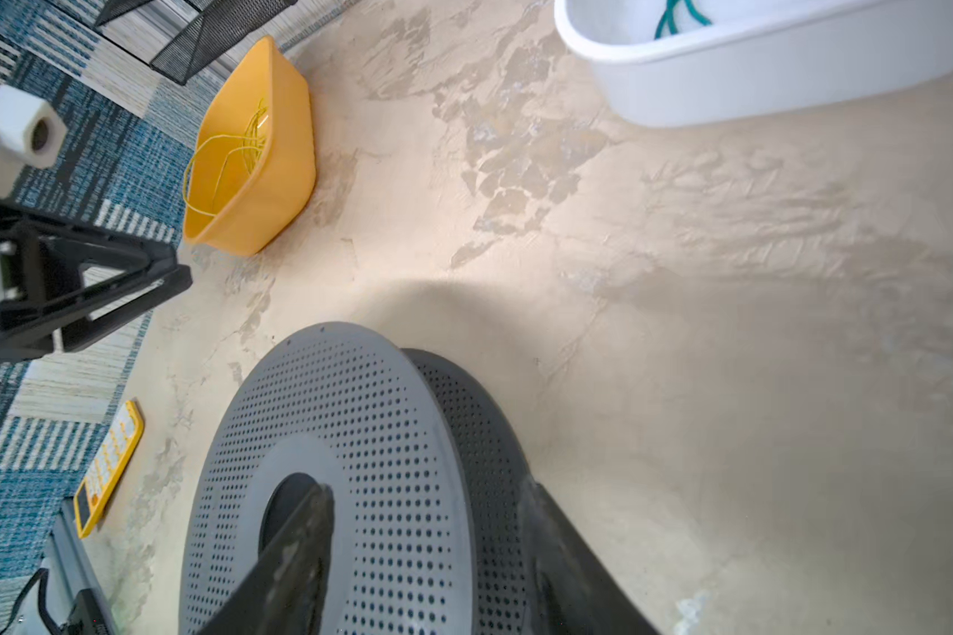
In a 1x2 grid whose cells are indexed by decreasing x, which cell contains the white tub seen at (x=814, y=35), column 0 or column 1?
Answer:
column 0
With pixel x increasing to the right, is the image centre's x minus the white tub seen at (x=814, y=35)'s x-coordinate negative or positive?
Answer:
negative
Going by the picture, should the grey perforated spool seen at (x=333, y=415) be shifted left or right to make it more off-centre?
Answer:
left
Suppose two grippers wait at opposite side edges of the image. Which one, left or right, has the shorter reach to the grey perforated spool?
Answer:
left
